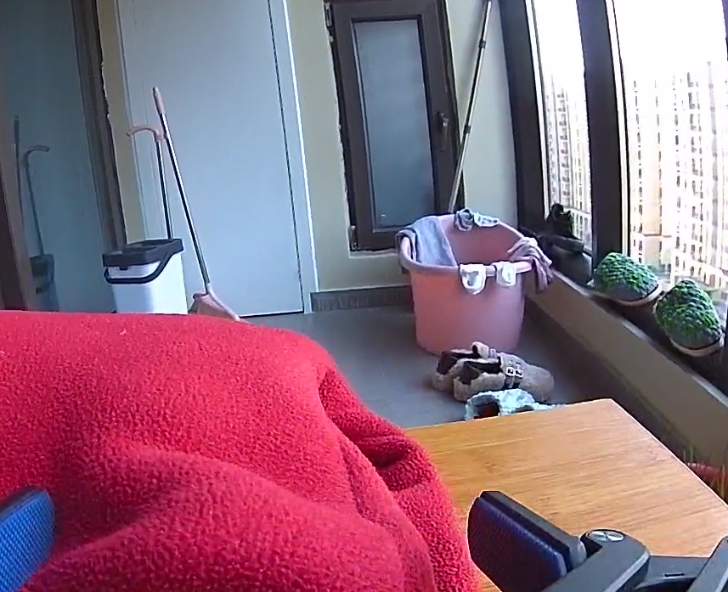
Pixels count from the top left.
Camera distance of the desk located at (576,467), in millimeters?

Close to 289 mm.

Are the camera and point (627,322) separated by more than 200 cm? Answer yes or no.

No

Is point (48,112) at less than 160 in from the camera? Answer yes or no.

Yes

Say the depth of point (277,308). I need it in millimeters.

2464 mm, roughly.

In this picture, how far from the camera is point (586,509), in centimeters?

That's 25.6 cm.

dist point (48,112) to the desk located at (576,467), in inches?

I get 94.8 in.

